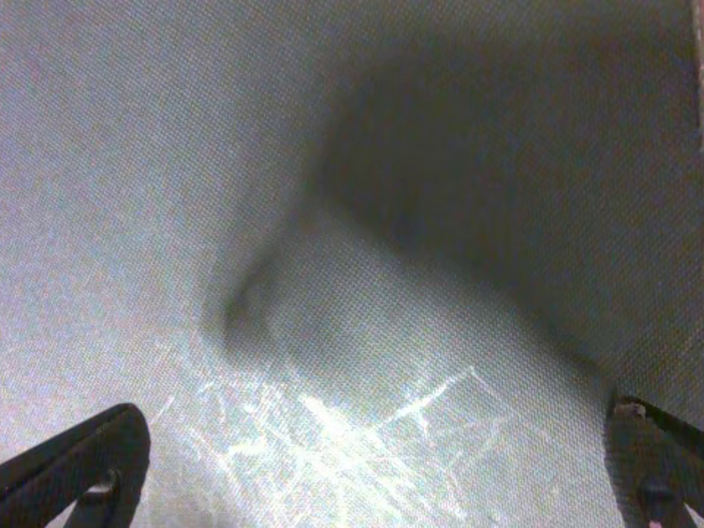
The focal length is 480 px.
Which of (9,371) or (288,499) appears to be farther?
(9,371)

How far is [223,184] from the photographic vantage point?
198 mm

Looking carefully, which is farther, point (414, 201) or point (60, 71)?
point (60, 71)

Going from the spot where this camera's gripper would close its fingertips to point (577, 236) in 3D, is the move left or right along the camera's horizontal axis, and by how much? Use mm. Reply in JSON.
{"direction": "right", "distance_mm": 72}

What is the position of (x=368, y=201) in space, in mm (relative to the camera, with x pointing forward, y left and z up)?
(179, -7, 23)

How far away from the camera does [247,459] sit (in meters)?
0.23

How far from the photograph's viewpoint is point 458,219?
16.9cm

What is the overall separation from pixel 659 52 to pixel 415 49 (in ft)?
0.25

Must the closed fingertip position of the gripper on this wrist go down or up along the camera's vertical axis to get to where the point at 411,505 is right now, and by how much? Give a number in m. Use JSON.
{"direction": "down", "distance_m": 0.069}

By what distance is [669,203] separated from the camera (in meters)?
0.15

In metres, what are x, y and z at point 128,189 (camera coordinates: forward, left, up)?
(0.214, 0.099, 0.033)

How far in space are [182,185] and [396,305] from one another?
0.10 m

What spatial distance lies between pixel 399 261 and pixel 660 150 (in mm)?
93

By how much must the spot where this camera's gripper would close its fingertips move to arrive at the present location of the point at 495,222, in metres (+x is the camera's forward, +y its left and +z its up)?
(0.070, -0.046, 0.049)

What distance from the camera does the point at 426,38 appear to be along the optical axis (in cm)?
16.0

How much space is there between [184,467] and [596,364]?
0.642 feet

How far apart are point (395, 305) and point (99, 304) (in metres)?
0.15

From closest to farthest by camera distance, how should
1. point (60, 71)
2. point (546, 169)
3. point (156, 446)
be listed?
1. point (546, 169)
2. point (60, 71)
3. point (156, 446)

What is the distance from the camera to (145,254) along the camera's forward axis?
21.7 centimetres

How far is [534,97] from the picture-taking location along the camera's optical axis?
154 millimetres

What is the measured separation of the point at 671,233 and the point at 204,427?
0.685ft

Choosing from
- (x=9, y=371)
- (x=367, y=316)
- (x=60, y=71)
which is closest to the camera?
(x=367, y=316)

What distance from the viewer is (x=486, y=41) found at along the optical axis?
155mm

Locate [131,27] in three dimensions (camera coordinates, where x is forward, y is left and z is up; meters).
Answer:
(0.197, 0.090, 0.097)

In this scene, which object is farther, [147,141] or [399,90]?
[147,141]

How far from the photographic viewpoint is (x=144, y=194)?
21.2 cm

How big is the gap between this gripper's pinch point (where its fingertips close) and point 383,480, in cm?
12.7
